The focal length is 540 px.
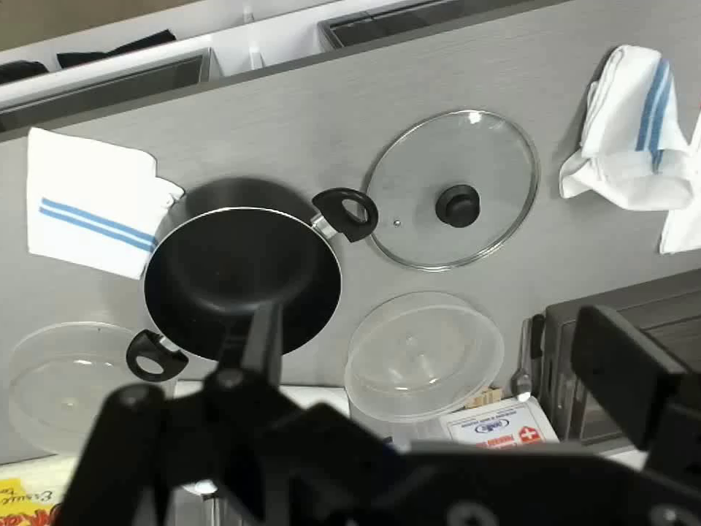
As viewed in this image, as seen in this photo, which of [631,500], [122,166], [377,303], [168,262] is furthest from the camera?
[377,303]

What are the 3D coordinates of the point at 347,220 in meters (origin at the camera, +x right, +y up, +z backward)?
(-0.004, 0.049, -0.625)

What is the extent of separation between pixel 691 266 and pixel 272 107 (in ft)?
2.414

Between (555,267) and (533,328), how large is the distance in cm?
12.8

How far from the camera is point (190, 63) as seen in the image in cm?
80.4

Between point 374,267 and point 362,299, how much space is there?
0.062 m

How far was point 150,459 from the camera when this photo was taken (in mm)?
91

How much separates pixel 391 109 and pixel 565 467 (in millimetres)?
616

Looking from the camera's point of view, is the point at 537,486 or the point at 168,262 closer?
the point at 537,486

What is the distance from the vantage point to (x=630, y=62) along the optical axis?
0.677 metres

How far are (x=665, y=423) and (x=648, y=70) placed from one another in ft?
2.358

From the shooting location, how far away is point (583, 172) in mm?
731

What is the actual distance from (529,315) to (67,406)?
75.9 cm

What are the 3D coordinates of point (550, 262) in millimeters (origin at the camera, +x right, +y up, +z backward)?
(313, 1, -855)

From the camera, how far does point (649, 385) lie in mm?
129

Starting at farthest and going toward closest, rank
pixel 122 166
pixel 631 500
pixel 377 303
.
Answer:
1. pixel 377 303
2. pixel 122 166
3. pixel 631 500

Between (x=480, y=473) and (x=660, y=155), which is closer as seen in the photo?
(x=480, y=473)

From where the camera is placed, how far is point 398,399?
0.939 m

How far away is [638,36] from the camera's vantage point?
67.0cm

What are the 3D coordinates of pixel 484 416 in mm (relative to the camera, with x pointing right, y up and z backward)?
(247, -285, -1003)

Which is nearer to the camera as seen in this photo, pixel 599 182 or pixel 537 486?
pixel 537 486

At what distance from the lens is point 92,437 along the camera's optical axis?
9.5 centimetres

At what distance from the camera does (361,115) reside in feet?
2.184
